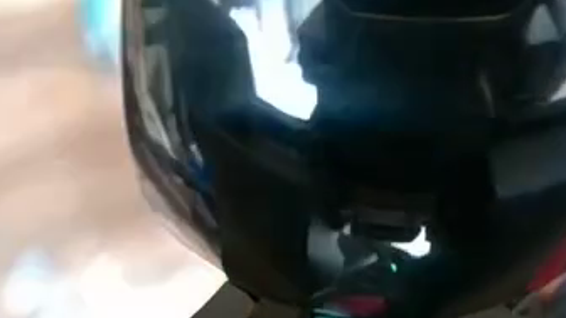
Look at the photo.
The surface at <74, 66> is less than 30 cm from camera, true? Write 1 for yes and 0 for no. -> 1
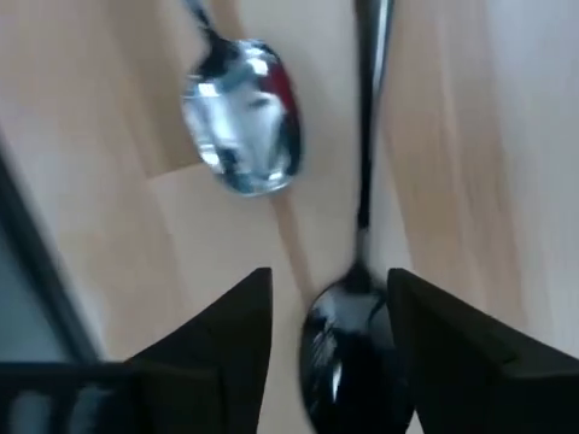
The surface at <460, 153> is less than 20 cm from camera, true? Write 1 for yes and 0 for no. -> 1
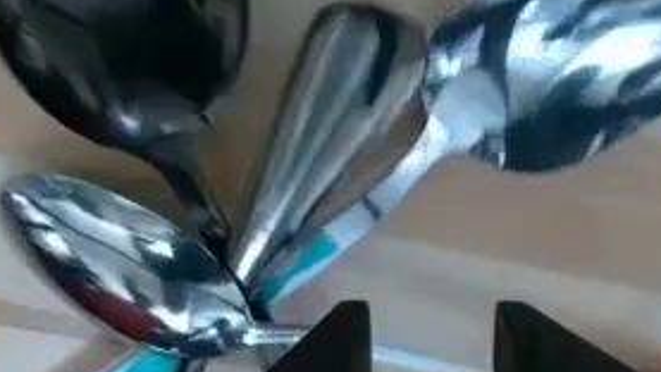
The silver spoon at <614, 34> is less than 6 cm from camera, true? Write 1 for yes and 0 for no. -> 0
